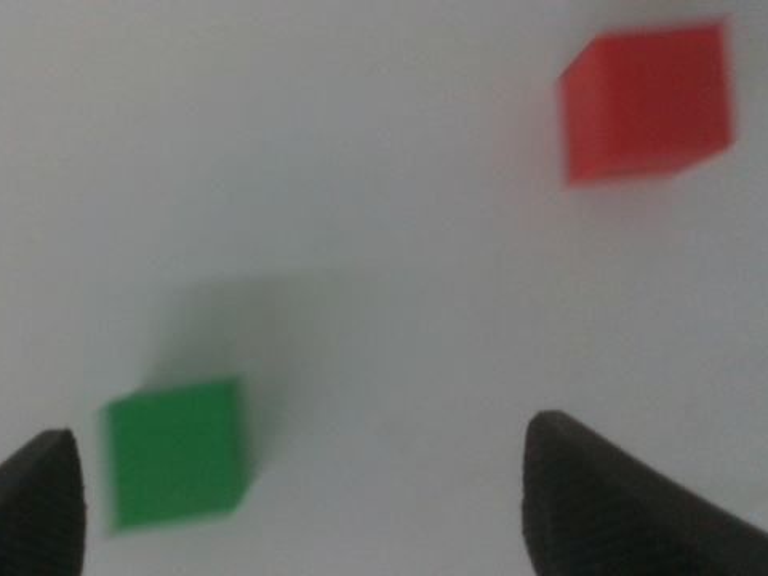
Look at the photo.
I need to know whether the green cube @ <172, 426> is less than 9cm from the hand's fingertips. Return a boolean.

false

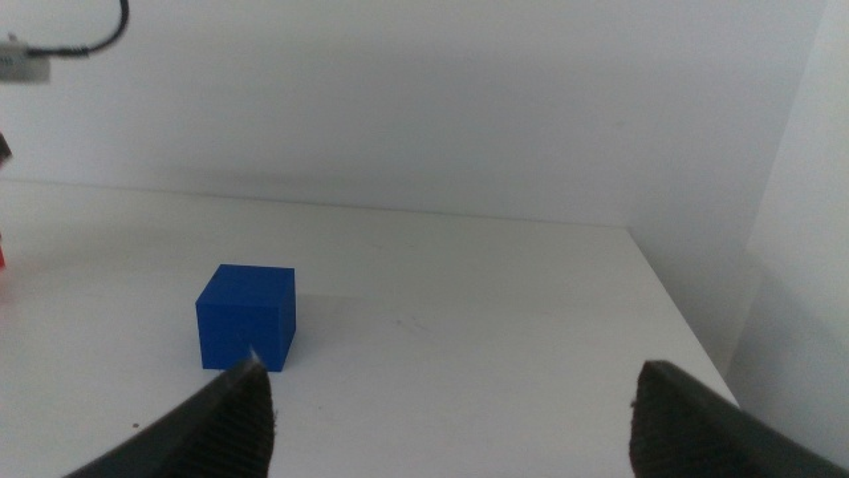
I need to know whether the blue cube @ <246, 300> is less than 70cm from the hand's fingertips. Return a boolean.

true

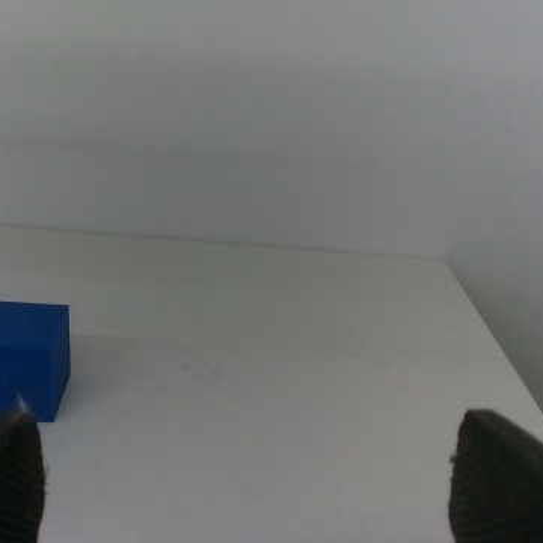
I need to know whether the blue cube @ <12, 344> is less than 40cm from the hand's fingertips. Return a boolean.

true

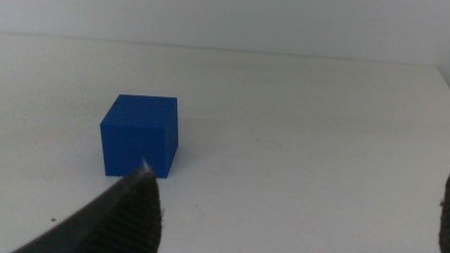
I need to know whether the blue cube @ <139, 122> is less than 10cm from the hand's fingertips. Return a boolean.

false

